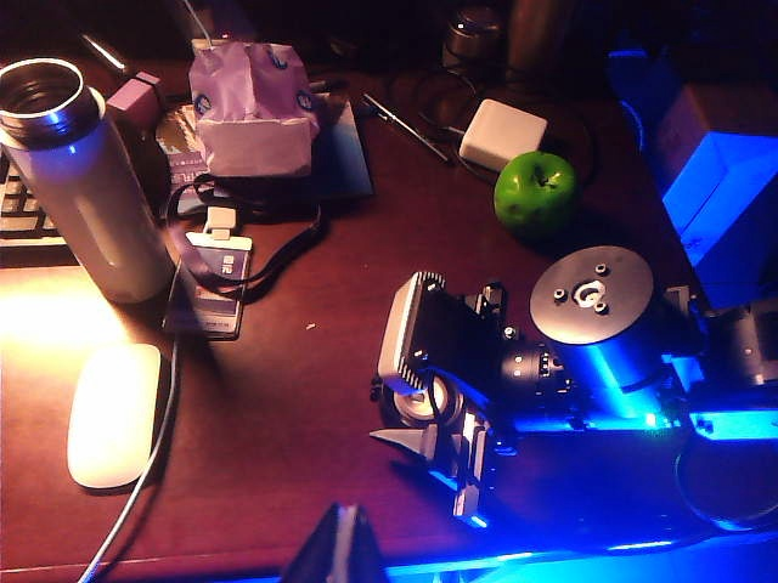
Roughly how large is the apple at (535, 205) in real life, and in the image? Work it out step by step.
Actual size ~ 8.3 cm
Opposite edges: (535, 151), (535, 238)
Size in the image = 238 - 151 = 87 px
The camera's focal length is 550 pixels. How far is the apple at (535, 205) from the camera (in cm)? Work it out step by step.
Distance = focal length * actual size / size in the image = 550 * 8.3 / 87 = 52.5 cm
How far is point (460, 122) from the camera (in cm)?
64.8
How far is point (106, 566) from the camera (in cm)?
37.3
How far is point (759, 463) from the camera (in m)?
0.45
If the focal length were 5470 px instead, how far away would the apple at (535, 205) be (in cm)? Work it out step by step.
Distance = focal length * actual size / size in the image = 5470 * 8.3 / 87 = 521.9 cm
